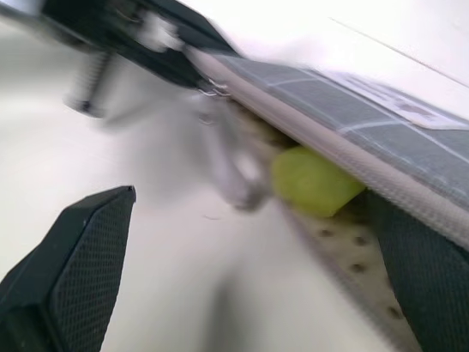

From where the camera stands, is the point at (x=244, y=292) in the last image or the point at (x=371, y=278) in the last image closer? point at (x=371, y=278) in the last image
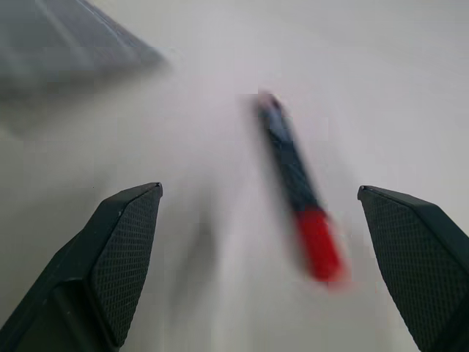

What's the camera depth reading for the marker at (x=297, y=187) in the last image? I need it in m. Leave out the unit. 0.145
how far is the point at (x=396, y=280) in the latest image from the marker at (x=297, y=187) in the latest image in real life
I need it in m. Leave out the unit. 0.071
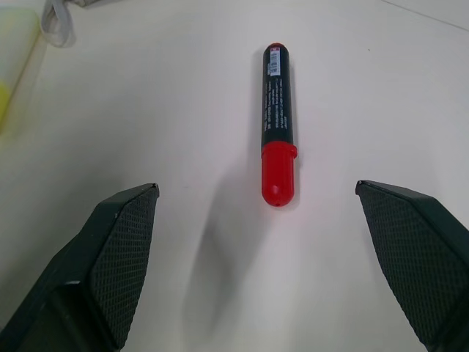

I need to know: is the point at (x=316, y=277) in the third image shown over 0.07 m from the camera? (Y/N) Y.
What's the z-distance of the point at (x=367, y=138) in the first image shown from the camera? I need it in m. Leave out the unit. 0.079
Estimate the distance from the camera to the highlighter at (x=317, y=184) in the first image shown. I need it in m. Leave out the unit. 0.102
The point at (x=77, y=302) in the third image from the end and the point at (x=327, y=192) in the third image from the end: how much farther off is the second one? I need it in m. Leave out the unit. 0.039
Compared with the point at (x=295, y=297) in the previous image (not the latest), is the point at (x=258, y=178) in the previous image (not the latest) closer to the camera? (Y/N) N.
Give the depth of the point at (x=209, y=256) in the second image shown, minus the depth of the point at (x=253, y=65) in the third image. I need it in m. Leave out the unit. -0.075
